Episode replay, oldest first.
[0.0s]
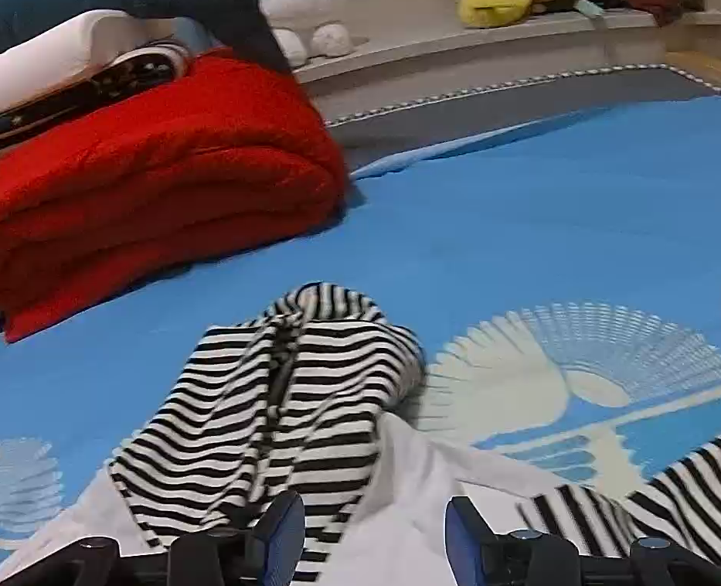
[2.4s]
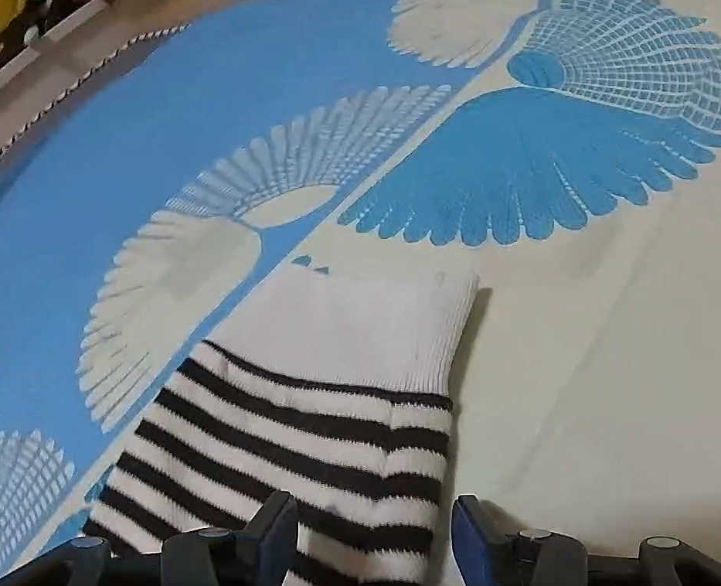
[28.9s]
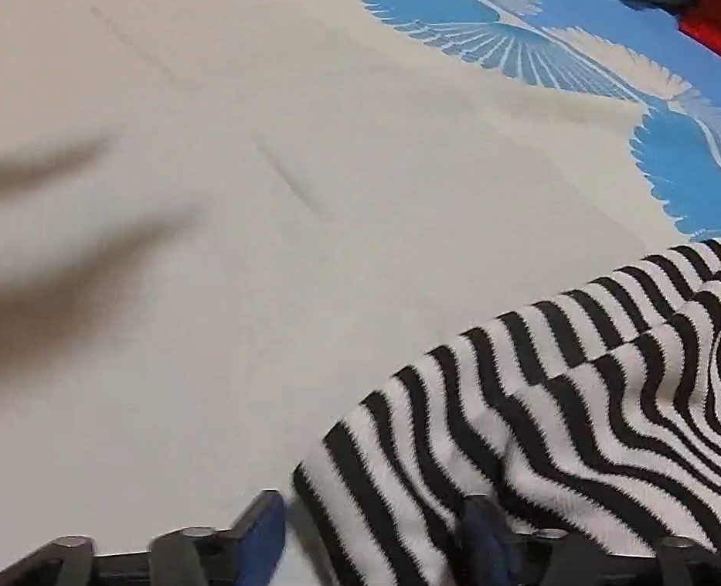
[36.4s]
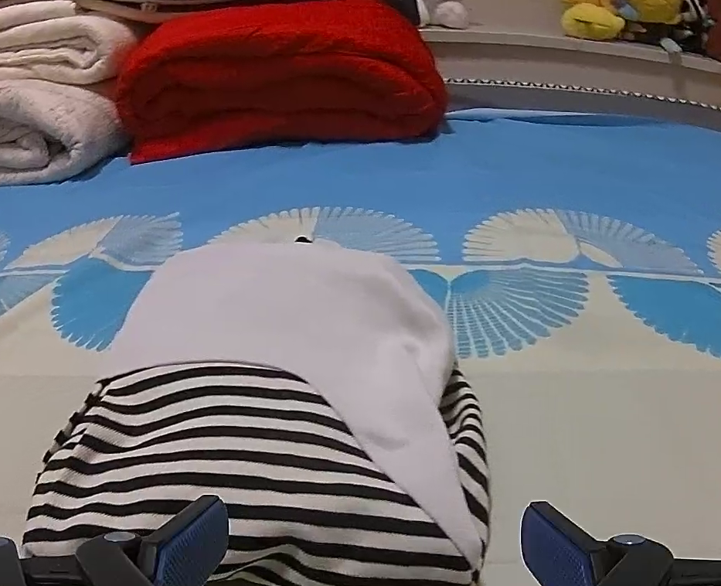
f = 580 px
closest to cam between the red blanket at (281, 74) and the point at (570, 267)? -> The point at (570, 267).
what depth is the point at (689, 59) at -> About 125.6 cm.
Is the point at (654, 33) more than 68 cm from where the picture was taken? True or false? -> True.
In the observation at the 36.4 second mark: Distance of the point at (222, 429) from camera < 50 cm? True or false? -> True.
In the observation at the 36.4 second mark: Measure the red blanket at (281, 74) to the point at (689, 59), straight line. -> About 107.1 cm.
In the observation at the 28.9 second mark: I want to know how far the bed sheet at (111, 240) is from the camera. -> About 22.4 cm.
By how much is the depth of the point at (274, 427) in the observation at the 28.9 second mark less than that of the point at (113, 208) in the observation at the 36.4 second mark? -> 64.3 cm.
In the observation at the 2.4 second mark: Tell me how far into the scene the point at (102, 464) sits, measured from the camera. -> About 21.8 cm.
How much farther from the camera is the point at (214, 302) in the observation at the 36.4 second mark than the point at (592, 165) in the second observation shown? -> 17.8 cm.
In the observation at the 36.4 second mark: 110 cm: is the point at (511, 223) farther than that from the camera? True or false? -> False.
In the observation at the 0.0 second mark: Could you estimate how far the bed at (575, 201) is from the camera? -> About 67.8 cm.
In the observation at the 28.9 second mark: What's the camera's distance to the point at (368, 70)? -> About 35.8 cm.
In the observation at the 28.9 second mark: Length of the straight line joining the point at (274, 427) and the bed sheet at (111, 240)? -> About 10.9 cm.
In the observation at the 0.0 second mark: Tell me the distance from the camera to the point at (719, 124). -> About 79.2 cm.
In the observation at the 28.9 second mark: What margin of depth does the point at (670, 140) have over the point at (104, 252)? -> About 19.0 cm.
